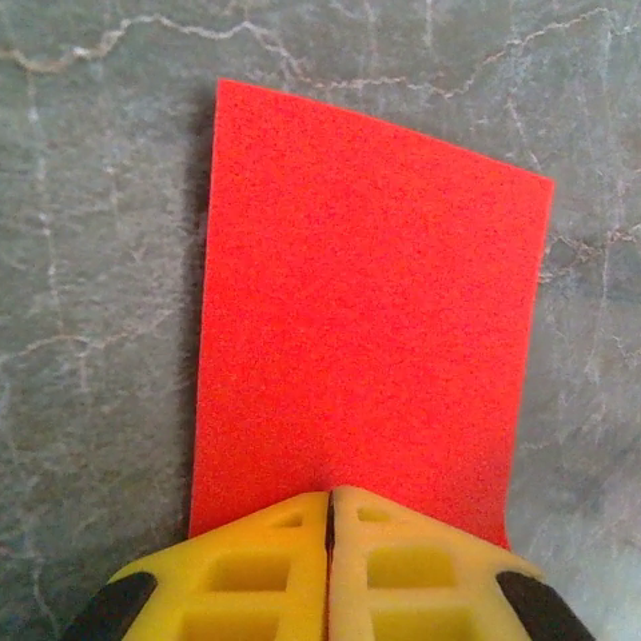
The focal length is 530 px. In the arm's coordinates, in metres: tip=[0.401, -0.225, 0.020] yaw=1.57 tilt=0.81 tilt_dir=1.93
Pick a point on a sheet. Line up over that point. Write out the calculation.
Sheet: pixel (362, 322)
Going straight down, the gripper lands at: (317, 505)
Gap right in the image ≈ 0.009 m
Gap up in the image ≈ 0.034 m
Image right, in the arm's axes = (cos(yaw), sin(yaw)) = (cos(1.57), sin(1.57)) = (0.001, 1.000)
Image up, in the arm's axes = (-sin(yaw), cos(yaw)) = (-1.000, 0.001)
Move = gap right * image right + gap up * image up = 0.009 * (0.001, 1.000) + 0.034 * (-1.000, 0.001) = (-0.034, 0.009) m
New position = tip + move = (0.401, -0.225) + (-0.034, 0.009) = (0.367, -0.216) m
Distance to move = sqrt((-0.034)^2 + 0.009^2) = 0.035 m
Lined up to begin with (within 0.02 m)? 0.035 >= 0.02, so no
